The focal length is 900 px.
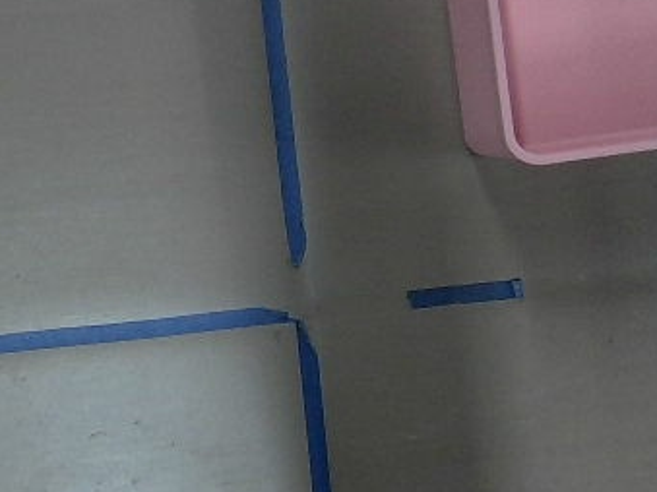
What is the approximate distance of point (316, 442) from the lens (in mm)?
484

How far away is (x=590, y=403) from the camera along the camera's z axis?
49.7cm

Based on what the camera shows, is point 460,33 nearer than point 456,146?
Yes

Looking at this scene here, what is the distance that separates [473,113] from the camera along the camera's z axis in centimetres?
45.2

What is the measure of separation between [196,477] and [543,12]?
305 mm

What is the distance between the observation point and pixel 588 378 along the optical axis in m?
0.50

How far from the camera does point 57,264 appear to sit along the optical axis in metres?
0.47

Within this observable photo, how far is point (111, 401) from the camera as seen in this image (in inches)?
18.65

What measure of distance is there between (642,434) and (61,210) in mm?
332

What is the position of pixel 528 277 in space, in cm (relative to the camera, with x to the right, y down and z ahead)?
(10.4, 1.7, 49.1)

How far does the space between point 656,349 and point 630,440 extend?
50 mm

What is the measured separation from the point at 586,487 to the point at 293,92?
26.3 centimetres

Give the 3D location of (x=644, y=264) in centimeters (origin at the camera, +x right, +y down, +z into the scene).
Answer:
(16.5, 1.0, 49.6)

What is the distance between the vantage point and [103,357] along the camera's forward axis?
47.3 cm

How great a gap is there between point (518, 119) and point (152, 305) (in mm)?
215

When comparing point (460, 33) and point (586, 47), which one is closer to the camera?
point (460, 33)

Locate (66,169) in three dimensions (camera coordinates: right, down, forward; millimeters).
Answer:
(-139, -41, 467)

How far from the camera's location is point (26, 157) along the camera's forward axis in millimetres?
465

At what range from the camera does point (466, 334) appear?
0.49m

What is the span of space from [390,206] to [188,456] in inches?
6.79

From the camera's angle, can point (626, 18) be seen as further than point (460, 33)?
Yes
